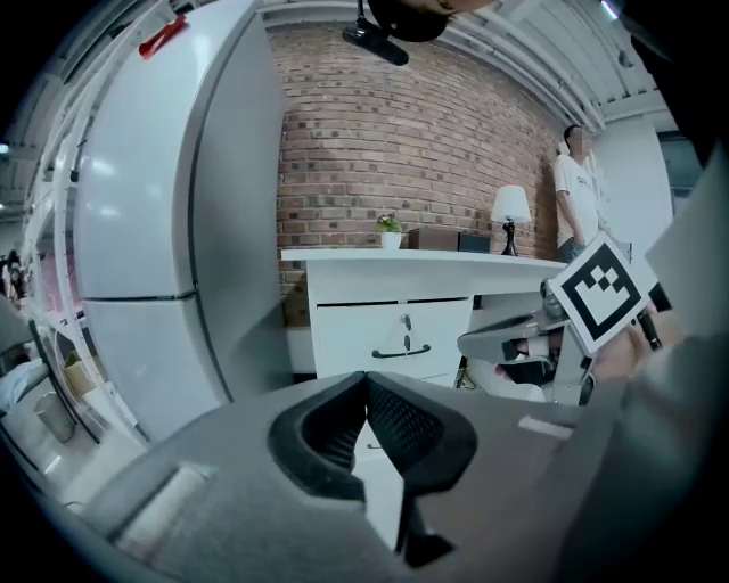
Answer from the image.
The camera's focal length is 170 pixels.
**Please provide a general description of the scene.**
The photograph shows an indoor space viewed through a wide-angle lens, with black gripper fingers in the foreground. A tall pale refrigerator stands on the left beside a white desk with drawers, which is set against a brick wall and holds a potted plant, a lamp and some boxes. A person in a white shirt stands on the right, near a black-and-white marker.

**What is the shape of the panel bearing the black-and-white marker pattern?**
Square

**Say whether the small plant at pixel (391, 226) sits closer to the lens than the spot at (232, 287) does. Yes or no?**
No.

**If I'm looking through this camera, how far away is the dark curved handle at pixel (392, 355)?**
0.32 meters.

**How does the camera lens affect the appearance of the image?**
The wide-angle lens produces strong fisheye distortion, with straight lines appearing curved and the corners darkened.

